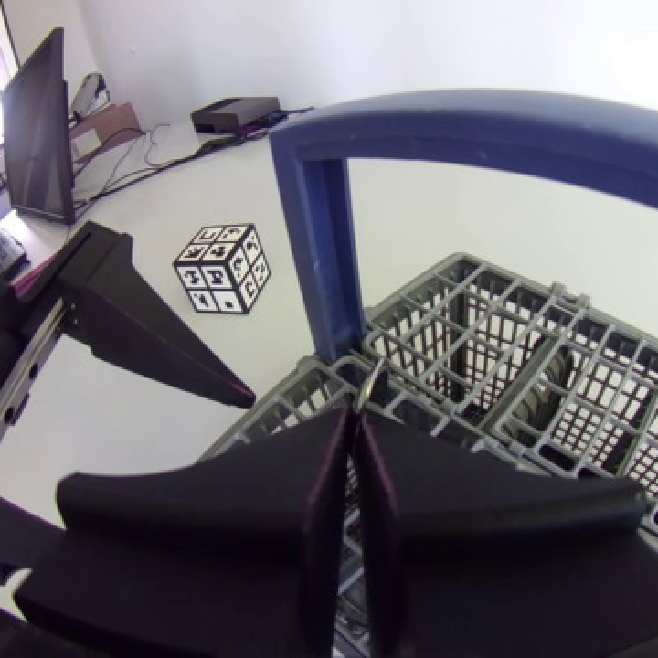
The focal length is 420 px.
- the small patterned cube width (real): 3.2 inches
